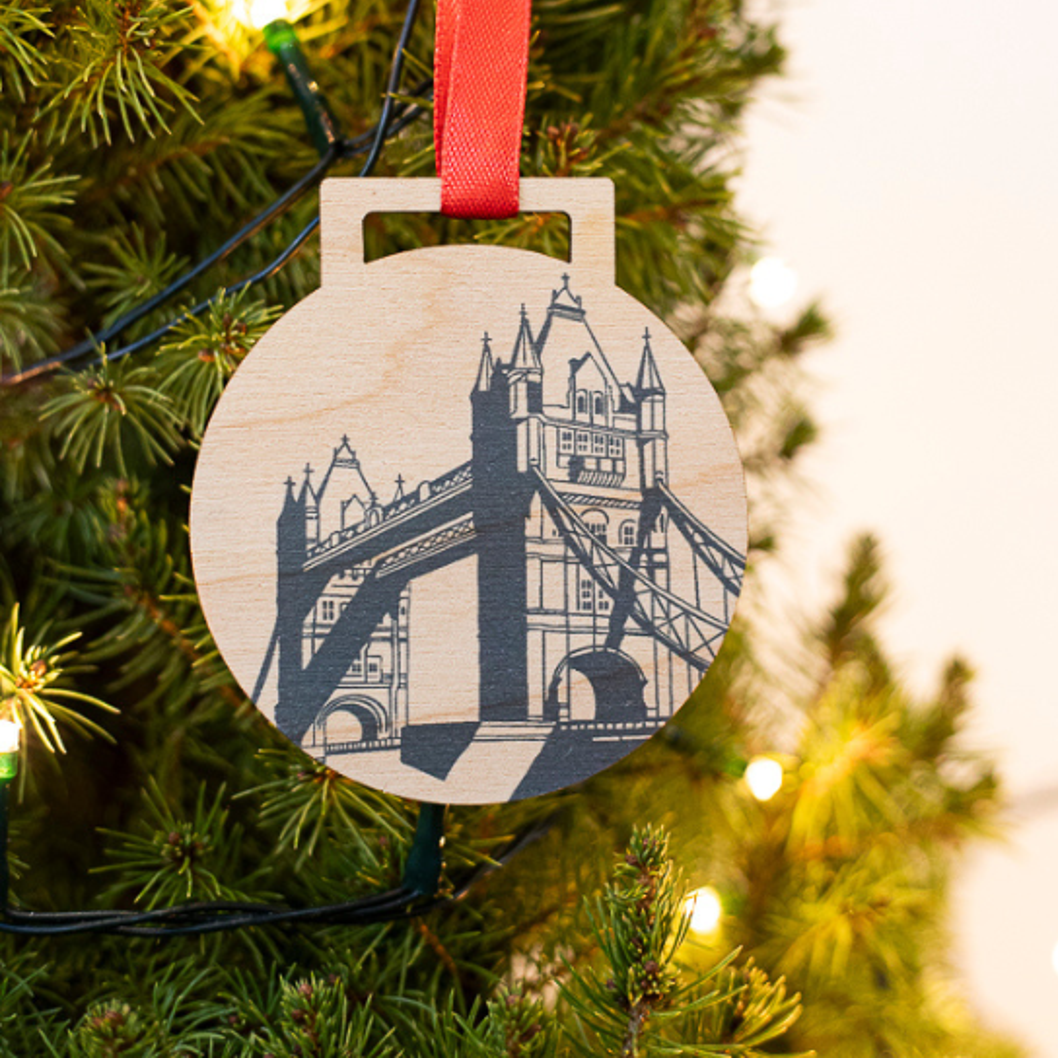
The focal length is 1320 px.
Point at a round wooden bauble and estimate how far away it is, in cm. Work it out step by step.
Pixel: (465, 512)
Endpoints: (430, 179), (471, 798)
Apparent span = √((471 − 430)² + (798 − 179)²) = 620 px
Real span ≈ 8.9 cm
Depth = focal length × real span ÷ apparent span = 1320 × 8.9 ÷ 620 = 18.9 cm
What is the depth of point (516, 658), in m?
0.189
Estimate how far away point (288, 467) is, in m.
0.188
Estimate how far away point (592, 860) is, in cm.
22.9
